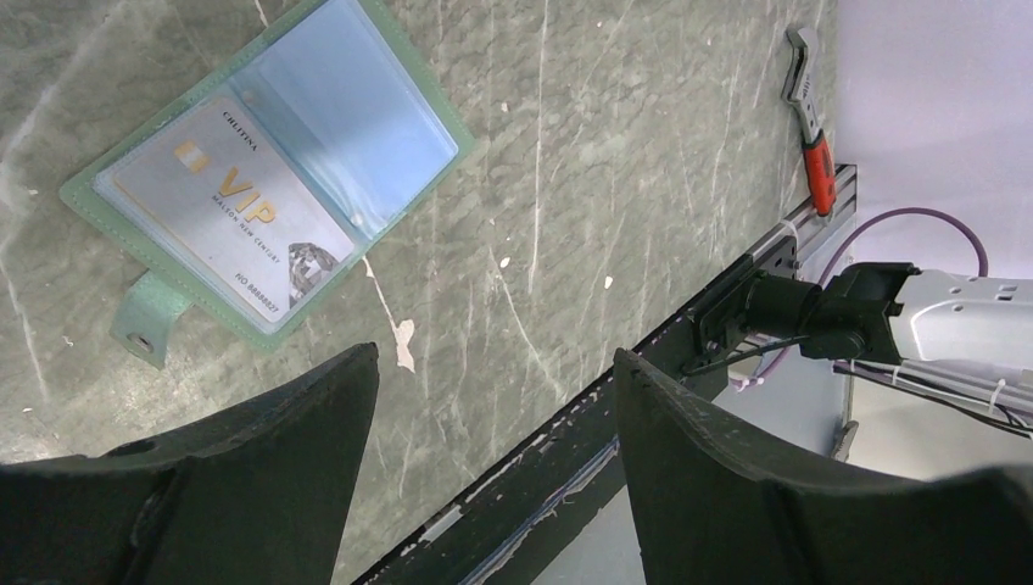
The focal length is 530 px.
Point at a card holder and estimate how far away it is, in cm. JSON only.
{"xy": [249, 194], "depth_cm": 22.7}
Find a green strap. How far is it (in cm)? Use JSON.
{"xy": [152, 307], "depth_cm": 22.2}
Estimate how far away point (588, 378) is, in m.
0.423
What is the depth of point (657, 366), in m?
0.480
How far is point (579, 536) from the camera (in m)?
0.454
